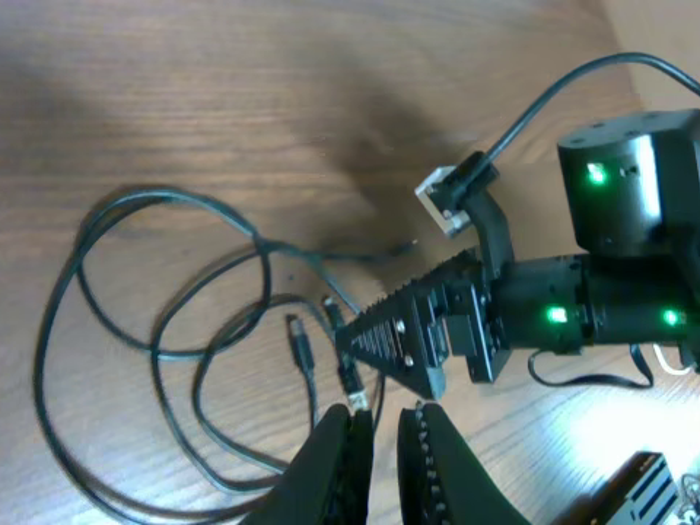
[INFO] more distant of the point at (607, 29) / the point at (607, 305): the point at (607, 29)
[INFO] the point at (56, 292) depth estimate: 303 mm
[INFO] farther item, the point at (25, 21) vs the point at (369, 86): the point at (369, 86)
